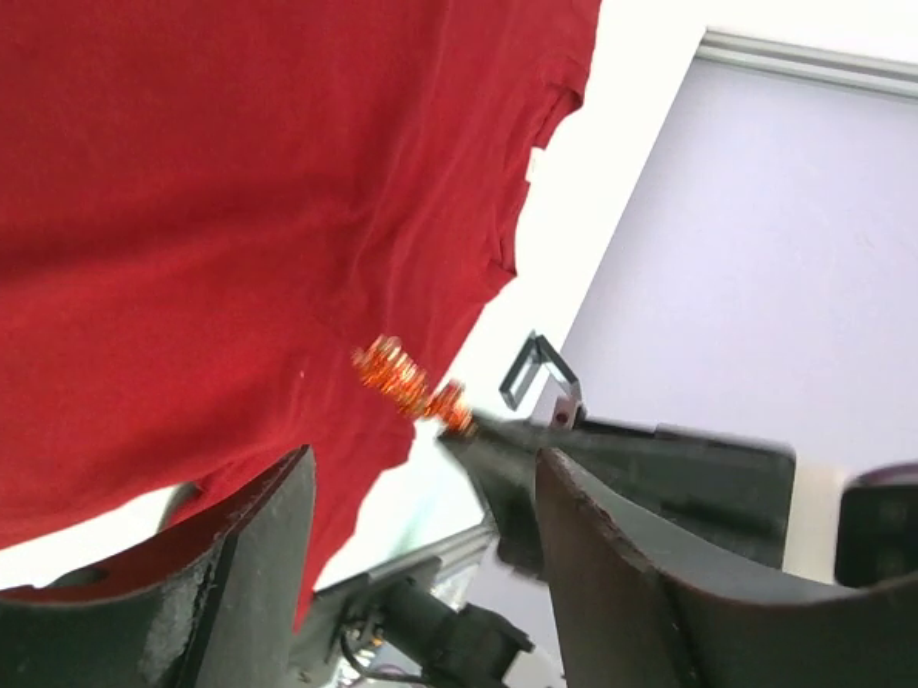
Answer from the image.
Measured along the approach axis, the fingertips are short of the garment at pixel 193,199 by 12 cm.
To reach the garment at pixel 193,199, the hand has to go left.
